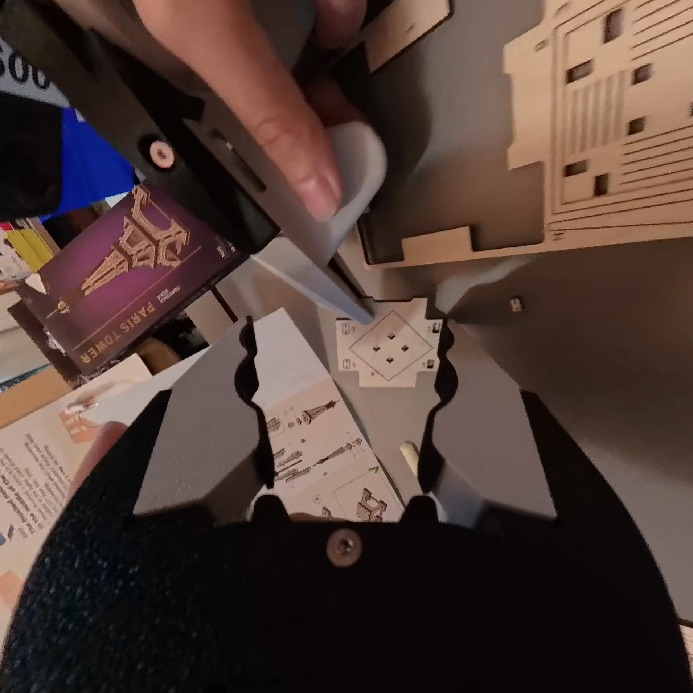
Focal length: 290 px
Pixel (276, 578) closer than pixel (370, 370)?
yes
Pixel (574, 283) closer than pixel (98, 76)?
no
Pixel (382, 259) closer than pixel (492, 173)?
no
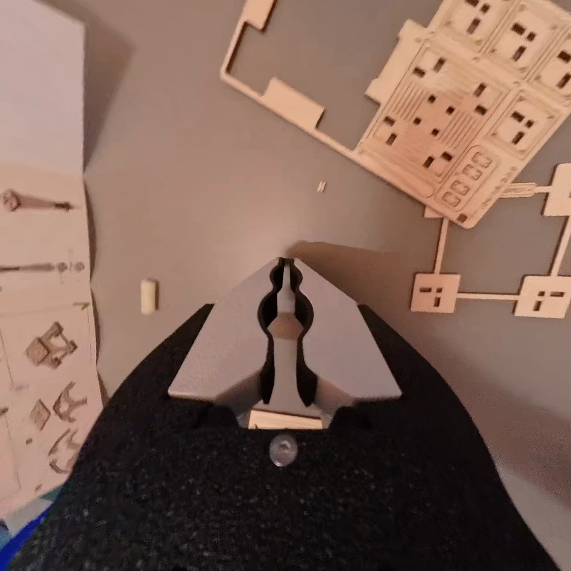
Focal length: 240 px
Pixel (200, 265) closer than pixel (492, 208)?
no
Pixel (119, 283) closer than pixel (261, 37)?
no
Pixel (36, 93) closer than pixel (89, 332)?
yes
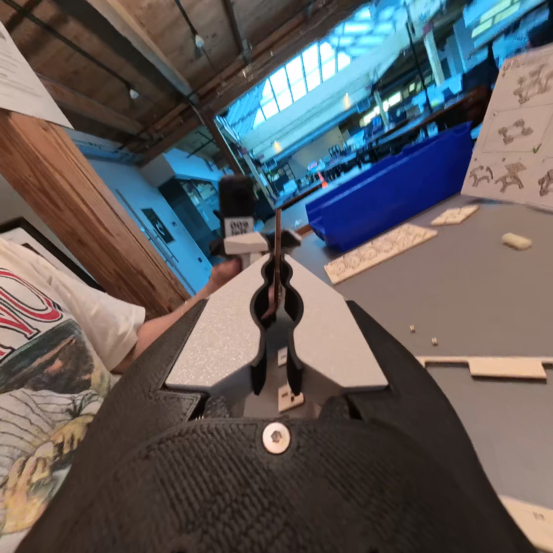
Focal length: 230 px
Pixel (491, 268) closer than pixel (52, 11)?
yes
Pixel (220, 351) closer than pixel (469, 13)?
yes
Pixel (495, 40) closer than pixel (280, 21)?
yes
